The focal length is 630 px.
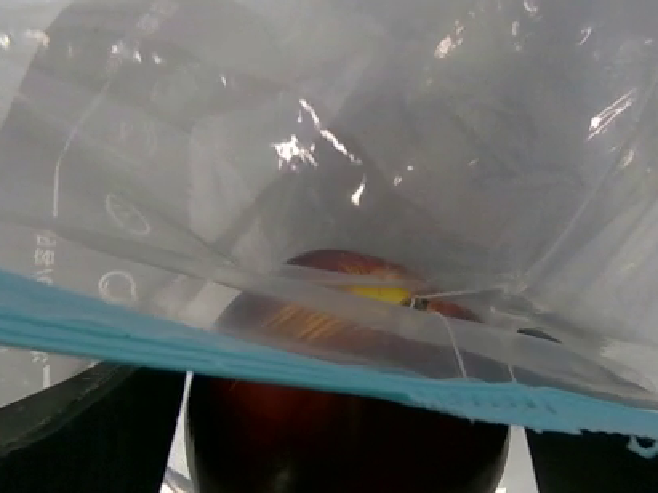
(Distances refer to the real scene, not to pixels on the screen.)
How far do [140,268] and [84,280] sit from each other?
21 millimetres

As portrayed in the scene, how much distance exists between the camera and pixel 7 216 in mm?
201

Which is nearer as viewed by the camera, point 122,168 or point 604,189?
point 604,189

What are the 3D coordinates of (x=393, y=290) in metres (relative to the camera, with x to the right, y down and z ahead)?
(0.013, 0.009, 0.124)

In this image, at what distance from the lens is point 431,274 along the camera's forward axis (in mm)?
174

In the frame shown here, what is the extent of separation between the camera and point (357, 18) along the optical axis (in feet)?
0.51

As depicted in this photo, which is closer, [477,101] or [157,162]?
[477,101]

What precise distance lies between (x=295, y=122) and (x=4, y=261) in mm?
110

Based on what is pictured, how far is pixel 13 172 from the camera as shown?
196 millimetres

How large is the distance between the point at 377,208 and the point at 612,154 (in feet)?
0.20

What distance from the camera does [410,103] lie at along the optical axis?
160mm

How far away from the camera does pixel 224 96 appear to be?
0.563 feet

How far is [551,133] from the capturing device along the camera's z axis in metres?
0.15

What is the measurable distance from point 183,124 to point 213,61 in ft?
0.07

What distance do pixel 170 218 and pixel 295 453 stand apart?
3.84 inches

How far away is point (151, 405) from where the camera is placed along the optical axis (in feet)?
0.42

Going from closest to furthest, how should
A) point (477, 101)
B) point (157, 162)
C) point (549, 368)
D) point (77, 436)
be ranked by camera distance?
1. point (77, 436)
2. point (549, 368)
3. point (477, 101)
4. point (157, 162)

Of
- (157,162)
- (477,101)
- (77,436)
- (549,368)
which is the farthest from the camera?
(157,162)

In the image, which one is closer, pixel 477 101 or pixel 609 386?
pixel 609 386

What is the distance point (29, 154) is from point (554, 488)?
0.17 m

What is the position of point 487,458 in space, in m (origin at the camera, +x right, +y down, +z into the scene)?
(0.030, 0.041, 0.118)

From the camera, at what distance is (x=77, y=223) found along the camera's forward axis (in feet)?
0.64

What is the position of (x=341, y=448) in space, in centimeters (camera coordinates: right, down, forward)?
(0.2, 3.6, 11.0)
